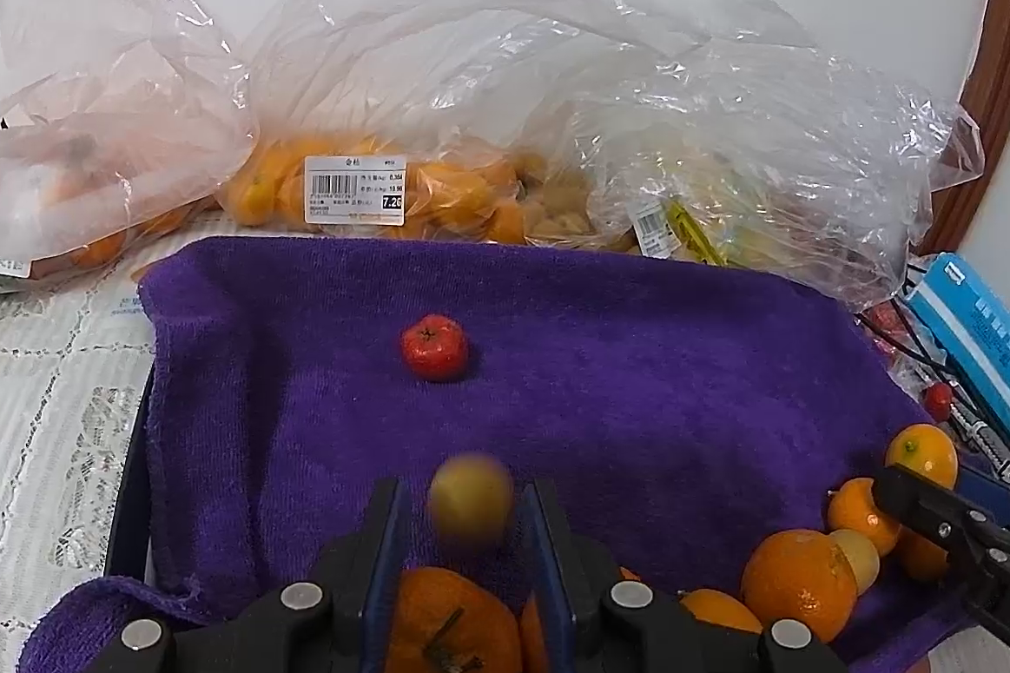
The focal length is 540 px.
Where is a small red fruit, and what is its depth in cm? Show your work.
Position in the image: (432, 346)
Opposite edges: (401, 348), (468, 348)
Size in the image = 468 - 401 = 67 px
Real size ≈ 2.5 cm
Distance from the camera = focal length · real size / size in the image = 540 · 2.5 / 67 = 20.1 cm
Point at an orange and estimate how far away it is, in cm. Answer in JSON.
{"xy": [799, 577], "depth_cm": 12.8}
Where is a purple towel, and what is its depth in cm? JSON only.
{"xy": [692, 408], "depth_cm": 21.9}
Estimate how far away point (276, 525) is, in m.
0.15
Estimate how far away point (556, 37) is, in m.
0.20
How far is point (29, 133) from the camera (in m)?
0.15
